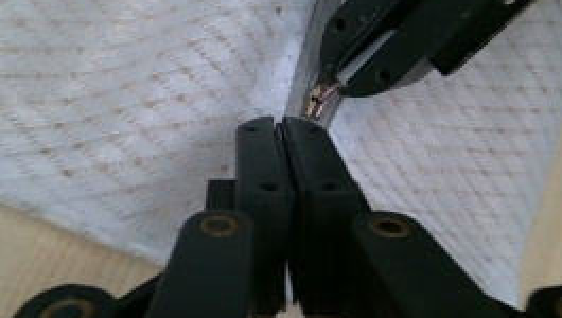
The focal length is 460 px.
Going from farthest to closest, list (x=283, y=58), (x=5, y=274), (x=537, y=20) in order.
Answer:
1. (x=537, y=20)
2. (x=283, y=58)
3. (x=5, y=274)

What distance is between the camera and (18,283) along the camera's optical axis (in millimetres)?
100

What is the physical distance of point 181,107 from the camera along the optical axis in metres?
0.112

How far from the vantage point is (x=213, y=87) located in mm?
114

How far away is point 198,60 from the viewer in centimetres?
11.4

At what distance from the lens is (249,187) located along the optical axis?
64 mm

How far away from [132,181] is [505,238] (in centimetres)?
10.5

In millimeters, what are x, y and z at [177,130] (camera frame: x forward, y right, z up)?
(111, -26, 7)

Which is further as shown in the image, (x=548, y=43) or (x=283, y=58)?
(x=548, y=43)

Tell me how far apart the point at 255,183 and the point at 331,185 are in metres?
0.011

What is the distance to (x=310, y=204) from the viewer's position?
0.063 m

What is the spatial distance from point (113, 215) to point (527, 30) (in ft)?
0.433

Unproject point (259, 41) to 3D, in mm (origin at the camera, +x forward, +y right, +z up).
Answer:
(118, -6, 30)

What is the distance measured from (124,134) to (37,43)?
29 millimetres

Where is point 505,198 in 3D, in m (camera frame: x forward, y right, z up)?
(0.138, 0.064, -0.011)

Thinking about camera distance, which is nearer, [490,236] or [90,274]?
[90,274]

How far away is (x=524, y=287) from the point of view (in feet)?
0.462

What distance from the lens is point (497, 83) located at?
5.54 inches

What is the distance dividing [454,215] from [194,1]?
0.091 m

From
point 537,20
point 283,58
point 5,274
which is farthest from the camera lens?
point 537,20

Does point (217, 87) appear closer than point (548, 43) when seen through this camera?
Yes

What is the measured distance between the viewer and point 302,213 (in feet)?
0.214

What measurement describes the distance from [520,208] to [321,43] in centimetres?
7.8
